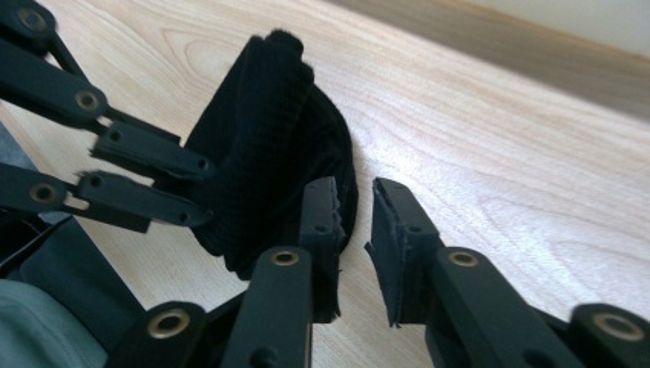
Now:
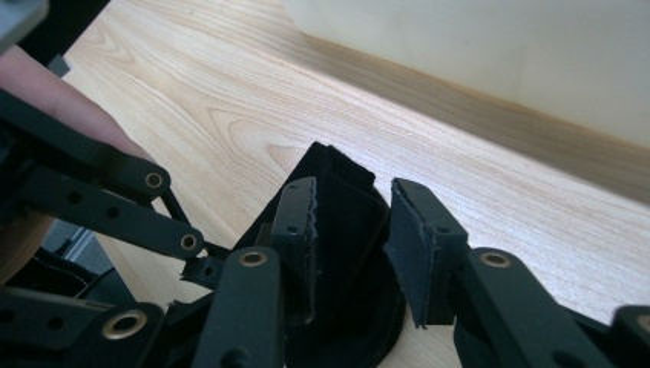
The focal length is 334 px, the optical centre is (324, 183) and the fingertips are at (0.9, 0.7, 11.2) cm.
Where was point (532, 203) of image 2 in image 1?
[504, 113]
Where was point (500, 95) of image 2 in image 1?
[476, 2]
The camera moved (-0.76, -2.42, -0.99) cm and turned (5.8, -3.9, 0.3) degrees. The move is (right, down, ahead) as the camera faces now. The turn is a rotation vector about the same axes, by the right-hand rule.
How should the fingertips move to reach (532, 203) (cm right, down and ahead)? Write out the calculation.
Same point in image 1: (504, 113)
Lens distortion: small
Corrected for the turn = (504, 113) rotated by (-5.8, 3.9, -0.3) degrees = (531, 145)
Parallax in y = 145 - 203 = -58 px
Pixels from centre = 145 - 183 = -38 px
Depth = (focal length × move down - pixels from centre × move ahead) / parallax = (334 × (-2.42) - (-38) × (-0.99)) / (-58) = (-808.28 - 37.62) / (-58) = -845.9 / (-58) = 14.6 cm
Right of the camera = (x - centre x) × depth / focal length = (532 - 324) × 14.6 / 334 = 9.1 cm
Down from the camera = (y - centre y) × depth / focal length = (203 - 183) × 14.6 / 334 = 0.9 cm
Offset = (right, down, depth) - fingertips = (9.1, 0.9, 14.6) - (0.9, 0.7, 11.2) = (8.2, 0.2, 3.4) cm
Between the fingers? no
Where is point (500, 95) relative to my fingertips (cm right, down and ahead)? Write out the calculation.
Same point in image 1: (476, 2)
Lens distortion: small
Corrected for the turn = (476, 2) rotated by (-5.8, 3.9, -0.3) degrees = (495, 38)
Parallax in y = 38 - 95 = -57 px
Pixels from centre = 38 - 183 = -145 px
Depth = (focal length × move down - pixels from centre × move ahead) / parallax = (334 × (-2.42) - (-145) × (-0.99)) / (-57) = (-808.28 - 143.55) / (-57) = -951.83 / (-57) = 16.7 cm
Right of the camera = (x - centre x) × depth / focal length = (500 - 324) × 16.7 / 334 = 8.8 cm
Down from the camera = (y - centre y) × depth / focal length = (95 - 183) × 16.7 / 334 = -4.4 cm
Offset = (right, down, depth) - fingertips = (8.8, -4.4, 16.7) - (0.9, 0.7, 11.2) = (7.9, -5.1, 5.5) cm
Between the fingers? no
